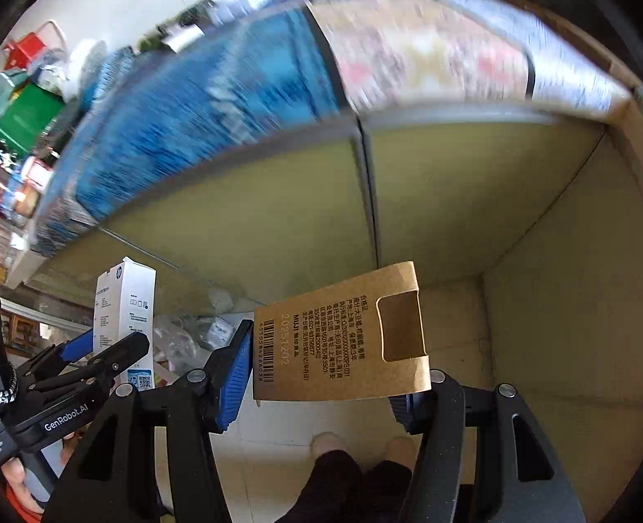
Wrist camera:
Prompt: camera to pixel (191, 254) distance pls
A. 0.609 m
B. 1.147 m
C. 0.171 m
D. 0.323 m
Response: D. 0.323 m

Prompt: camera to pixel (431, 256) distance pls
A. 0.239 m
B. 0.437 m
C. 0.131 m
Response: B. 0.437 m

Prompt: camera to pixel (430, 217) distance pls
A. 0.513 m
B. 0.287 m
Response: B. 0.287 m

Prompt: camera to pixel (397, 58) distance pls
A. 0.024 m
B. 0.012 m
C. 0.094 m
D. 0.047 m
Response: C. 0.094 m

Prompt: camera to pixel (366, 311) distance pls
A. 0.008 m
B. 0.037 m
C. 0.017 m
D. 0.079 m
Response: D. 0.079 m

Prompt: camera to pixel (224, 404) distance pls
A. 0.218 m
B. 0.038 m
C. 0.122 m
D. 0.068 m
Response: D. 0.068 m

